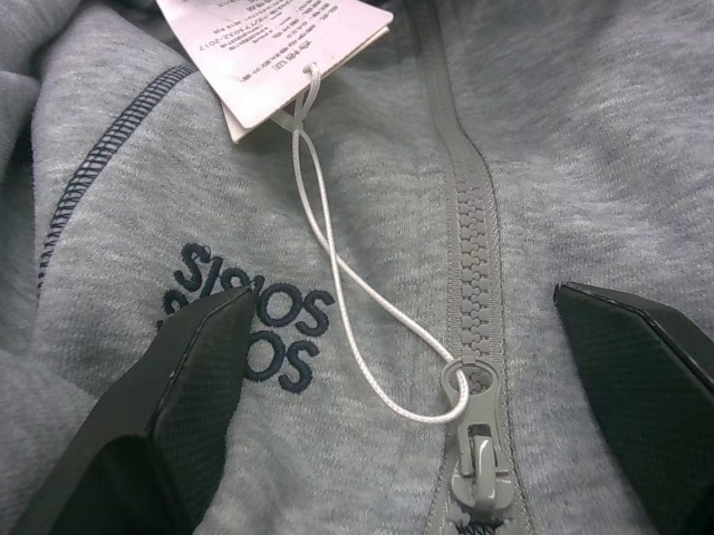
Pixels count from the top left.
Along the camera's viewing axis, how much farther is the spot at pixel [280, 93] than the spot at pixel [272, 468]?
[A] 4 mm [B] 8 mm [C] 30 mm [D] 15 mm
[C]
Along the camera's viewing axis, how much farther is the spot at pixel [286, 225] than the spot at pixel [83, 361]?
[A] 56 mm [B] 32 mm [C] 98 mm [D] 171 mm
[B]
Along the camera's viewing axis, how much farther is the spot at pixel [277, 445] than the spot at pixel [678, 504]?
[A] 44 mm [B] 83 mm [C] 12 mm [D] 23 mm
[D]
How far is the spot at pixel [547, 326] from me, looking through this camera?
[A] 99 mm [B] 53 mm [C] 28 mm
[A]
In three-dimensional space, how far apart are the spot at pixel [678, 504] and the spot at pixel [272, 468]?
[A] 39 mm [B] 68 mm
[B]
